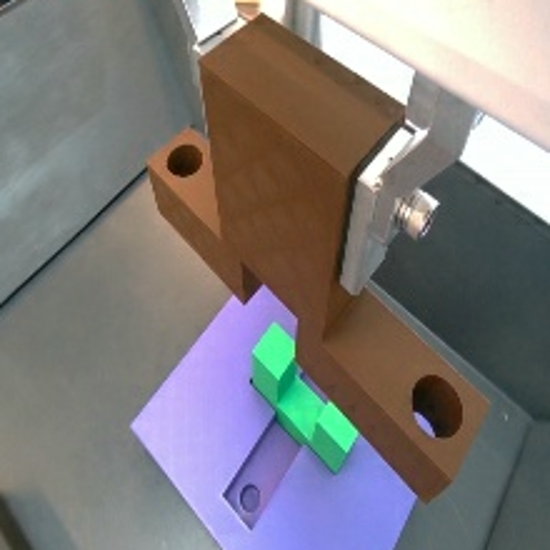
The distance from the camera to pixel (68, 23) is 481 mm.
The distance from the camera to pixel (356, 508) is 335 mm.
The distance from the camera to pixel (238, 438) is 357 mm.
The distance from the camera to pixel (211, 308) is 473 mm.
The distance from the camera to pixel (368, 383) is 151 mm.
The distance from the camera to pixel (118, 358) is 443 mm.
